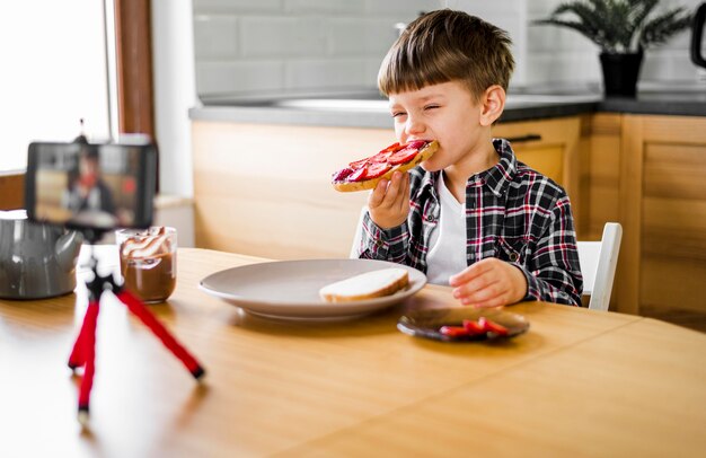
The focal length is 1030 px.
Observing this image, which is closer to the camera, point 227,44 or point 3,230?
point 3,230

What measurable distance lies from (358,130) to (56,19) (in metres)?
0.90

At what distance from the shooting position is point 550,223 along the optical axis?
1.64m

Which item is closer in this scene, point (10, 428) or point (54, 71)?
point (10, 428)

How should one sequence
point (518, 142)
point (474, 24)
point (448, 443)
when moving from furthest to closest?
1. point (518, 142)
2. point (474, 24)
3. point (448, 443)

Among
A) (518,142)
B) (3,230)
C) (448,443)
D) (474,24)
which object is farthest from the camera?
(518,142)

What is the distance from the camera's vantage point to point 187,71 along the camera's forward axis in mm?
2918

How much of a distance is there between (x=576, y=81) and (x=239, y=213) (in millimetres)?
1664

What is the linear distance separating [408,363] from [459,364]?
2.1 inches

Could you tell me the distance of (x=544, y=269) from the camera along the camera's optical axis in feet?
5.17

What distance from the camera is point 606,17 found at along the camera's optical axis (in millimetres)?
3352

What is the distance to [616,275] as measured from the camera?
118 inches

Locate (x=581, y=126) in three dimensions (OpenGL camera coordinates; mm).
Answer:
(659, 294, -2957)

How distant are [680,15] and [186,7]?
176cm

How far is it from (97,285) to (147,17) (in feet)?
6.77

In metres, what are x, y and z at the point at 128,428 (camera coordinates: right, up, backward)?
(-0.20, -0.18, -0.91)

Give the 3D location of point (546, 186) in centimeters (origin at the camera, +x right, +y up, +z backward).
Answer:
(32, 7, -168)

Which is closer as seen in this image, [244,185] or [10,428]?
[10,428]

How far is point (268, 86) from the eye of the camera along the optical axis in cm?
310

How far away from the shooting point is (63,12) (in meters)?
2.78

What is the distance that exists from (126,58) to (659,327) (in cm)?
207

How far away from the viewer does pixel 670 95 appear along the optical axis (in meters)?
3.13

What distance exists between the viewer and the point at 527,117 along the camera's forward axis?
105 inches
